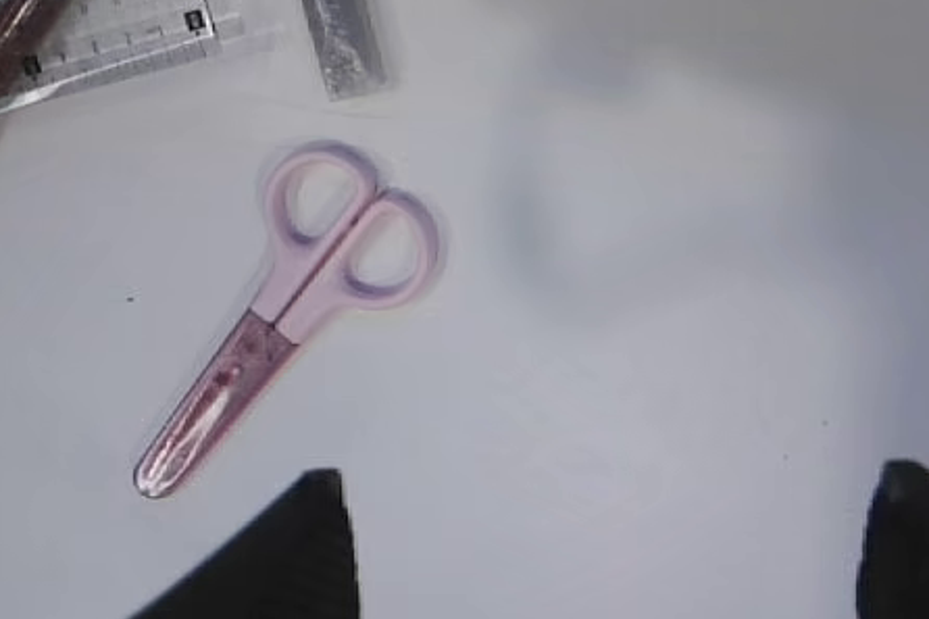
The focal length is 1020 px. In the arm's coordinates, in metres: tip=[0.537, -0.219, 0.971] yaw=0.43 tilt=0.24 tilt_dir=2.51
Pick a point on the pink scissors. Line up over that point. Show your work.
Pink scissors: at (309, 286)
Where the gripper would land: (662, 234)
Gap right in the picture: about -0.103 m
Gap up in the picture: about -0.016 m
Picture right, in the arm's axes = (cos(yaw), sin(yaw)) = (cos(0.43), sin(0.43)) = (0.909, 0.417)
Picture up, in the arm's axes = (-sin(yaw), cos(yaw)) = (-0.417, 0.909)
Move = gap right * picture right + gap up * picture up = -0.103 * (0.909, 0.417) + (-0.016) * (-0.417, 0.909) = (-0.087, -0.057) m
Goal = tip + move = (0.537, -0.219) + (-0.087, -0.057) = (0.450, -0.276) m
Distance to move = sqrt((-0.087)^2 + (-0.057)^2) = 0.104 m
Already lined up (within 0.02 m)? 0.104 >= 0.02, so no
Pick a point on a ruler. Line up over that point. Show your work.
Ruler: at (165, 7)
Where the gripper would land: (662, 234)
Gap right in the picture: about -0.138 m
Gap up in the picture: about 0.062 m
Picture right, in the arm's axes = (cos(yaw), sin(yaw)) = (cos(0.43), sin(0.43)) = (0.909, 0.417)
Picture up, in the arm's axes = (-sin(yaw), cos(yaw)) = (-0.417, 0.909)
Move = gap right * picture right + gap up * picture up = -0.138 * (0.909, 0.417) + 0.062 * (-0.417, 0.909) = (-0.151, -0.001) m
Goal = tip + move = (0.537, -0.219) + (-0.151, -0.001) = (0.386, -0.220) m
Distance to move = sqrt((-0.151)^2 + (-0.001)^2) = 0.151 m
Already lined up (within 0.02 m)? 0.151 >= 0.02, so no
